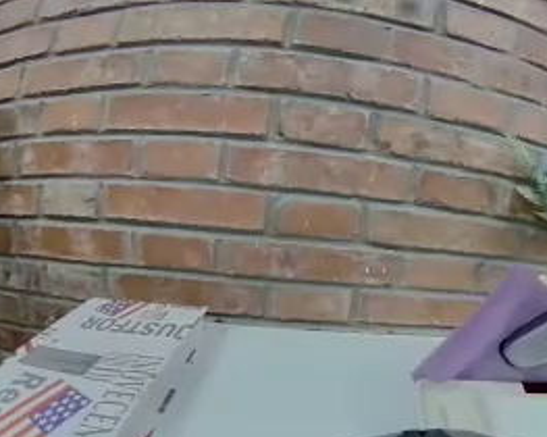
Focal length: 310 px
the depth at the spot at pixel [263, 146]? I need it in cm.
Roughly 42.0 centimeters.
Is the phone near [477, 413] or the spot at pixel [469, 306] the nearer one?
The phone near [477, 413] is closest.
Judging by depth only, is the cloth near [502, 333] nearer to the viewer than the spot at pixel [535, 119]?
yes
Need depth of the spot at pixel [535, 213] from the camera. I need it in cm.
The depth is 35.0 centimeters.
